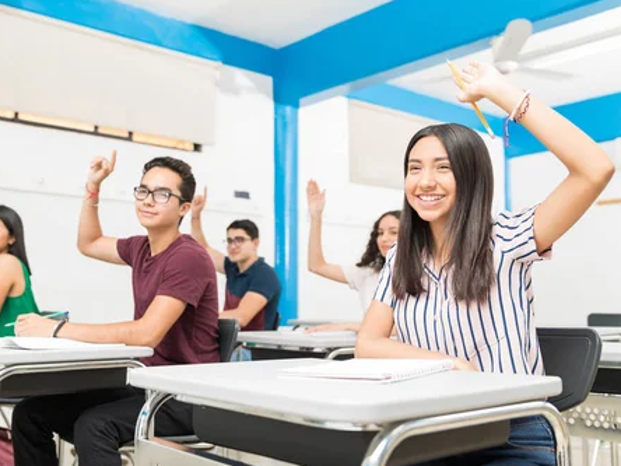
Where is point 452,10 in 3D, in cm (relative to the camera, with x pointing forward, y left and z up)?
(444, -92, 144)

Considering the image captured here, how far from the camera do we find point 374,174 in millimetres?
6453

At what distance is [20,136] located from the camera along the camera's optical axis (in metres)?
4.26

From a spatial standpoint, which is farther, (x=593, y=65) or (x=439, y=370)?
(x=593, y=65)

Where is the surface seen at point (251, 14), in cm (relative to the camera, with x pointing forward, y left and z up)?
(507, 44, 163)

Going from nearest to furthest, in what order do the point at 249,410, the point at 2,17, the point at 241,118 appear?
the point at 249,410 → the point at 2,17 → the point at 241,118

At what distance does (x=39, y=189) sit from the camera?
168 inches

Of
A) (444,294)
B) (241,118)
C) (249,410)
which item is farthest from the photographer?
(241,118)

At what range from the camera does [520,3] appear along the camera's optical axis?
4.05 meters

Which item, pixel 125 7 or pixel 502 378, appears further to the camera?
pixel 125 7

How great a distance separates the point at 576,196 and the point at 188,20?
14.4 feet

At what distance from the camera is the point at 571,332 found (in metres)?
1.48

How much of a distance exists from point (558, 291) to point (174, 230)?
618cm

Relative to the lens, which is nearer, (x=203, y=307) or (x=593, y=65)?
(x=203, y=307)

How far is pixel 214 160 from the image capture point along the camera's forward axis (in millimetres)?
5283

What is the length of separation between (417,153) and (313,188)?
86.4 inches

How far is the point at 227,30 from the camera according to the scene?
17.5 feet

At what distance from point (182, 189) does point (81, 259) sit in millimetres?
2576

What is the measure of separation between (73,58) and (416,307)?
12.5 ft

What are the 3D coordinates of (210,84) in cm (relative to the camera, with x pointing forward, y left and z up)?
(525, 77, 115)

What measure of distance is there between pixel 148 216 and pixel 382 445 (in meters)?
1.40

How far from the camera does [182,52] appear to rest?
510 cm

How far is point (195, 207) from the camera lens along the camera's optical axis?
13.1ft
